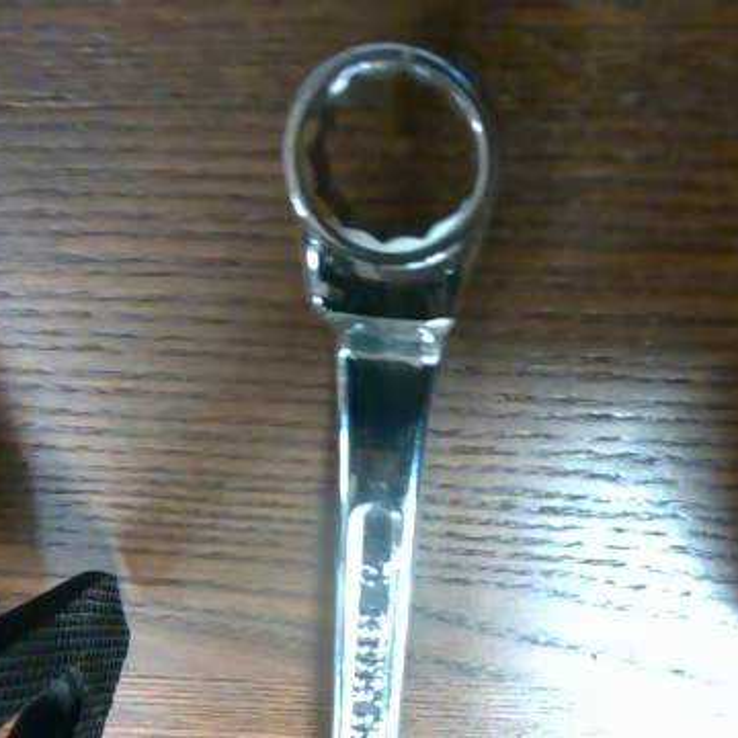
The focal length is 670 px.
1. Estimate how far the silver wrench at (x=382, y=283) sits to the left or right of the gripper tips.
0.006 m left
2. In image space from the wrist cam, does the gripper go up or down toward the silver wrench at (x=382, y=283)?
Up
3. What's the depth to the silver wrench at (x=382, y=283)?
About 0.070 m
